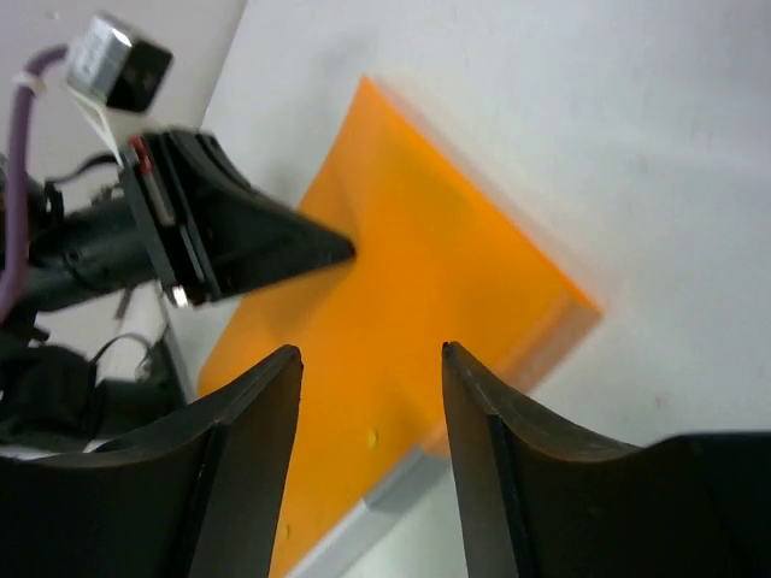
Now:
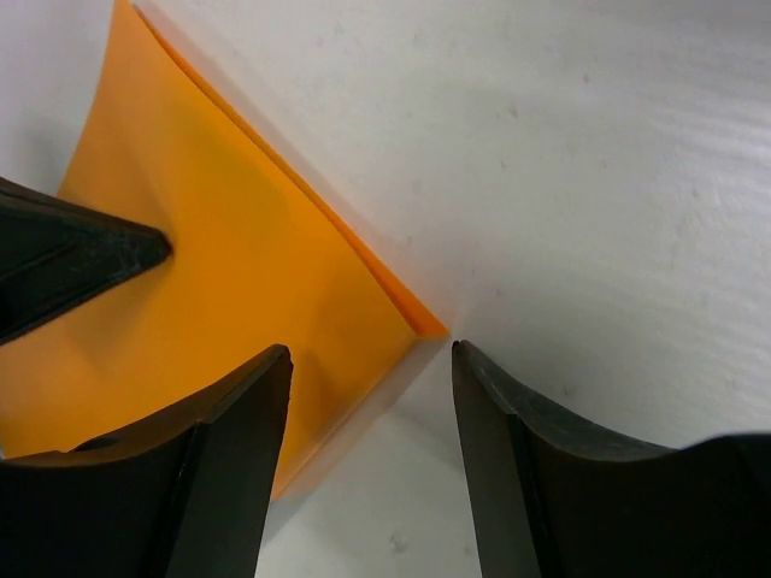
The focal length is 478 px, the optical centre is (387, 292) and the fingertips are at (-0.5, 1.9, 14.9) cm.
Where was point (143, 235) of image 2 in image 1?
[338, 239]
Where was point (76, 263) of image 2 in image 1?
[291, 250]
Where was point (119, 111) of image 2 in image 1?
[346, 159]
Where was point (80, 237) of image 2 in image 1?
[297, 233]
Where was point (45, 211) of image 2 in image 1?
[280, 211]
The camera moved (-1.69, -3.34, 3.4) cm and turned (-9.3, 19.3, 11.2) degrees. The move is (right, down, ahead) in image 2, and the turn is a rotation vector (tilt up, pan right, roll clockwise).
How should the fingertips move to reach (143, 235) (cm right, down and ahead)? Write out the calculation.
In image 1: (338, 239)
Lens distortion: small
Without the rotation = (338, 239) rotated by (9.3, -19.3, -11.2) degrees = (139, 178)
Parallax in y = 178 − 235 = -57 px
Pixels from centre = 178 − 292 = -114 px
Depth = (focal length × move down − pixels from centre × move ahead) ÷ parallax = (478 × (-3.34) − (-114) × 3.4) ÷ (-57) = (-1596.52 − (-387.6)) ÷ (-57) = -1208.92 ÷ (-57) = 21.2 cm
Right of the camera = (x − centre x) × depth ÷ focal length = (143 − 387) × 21.2 ÷ 478 = -10.8 cm
Down from the camera = (y − centre y) × depth ÷ focal length = (235 − 292) × 21.2 ÷ 478 = -2.5 cm
Offset = (right, down, depth) − fingertips = (-10.8, -2.5, 21.2) − (-0.5, 1.9, 14.9) = (-10.3, -4.4, 6.3) cm
Would closing now pinch that exact spot? no
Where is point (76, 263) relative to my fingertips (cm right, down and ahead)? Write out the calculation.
In image 1: (291, 250)
Lens distortion: small
Without the rotation = (291, 250) rotated by (9.3, -19.3, -11.2) degrees = (82, 198)
Parallax in y = 198 − 263 = -65 px
Pixels from centre = 198 − 292 = -94 px
Depth = (focal length × move down − pixels from centre × move ahead) ÷ parallax = (478 × (-3.34) − (-94) × 3.4) ÷ (-65) = (-1596.52 − (-319.6)) ÷ (-65) = -1276.92 ÷ (-65) = 19.6 cm
Right of the camera ≈ -12.9 cm
Down from the camera ≈ -1.2 cm
Offset = (right, down, depth) − fingertips = (-12.9, -1.2, 19.6) − (-0.5, 1.9, 14.9) = (-12.4, -3.1, 4.7) cm
Would closing now pinch that exact spot? no
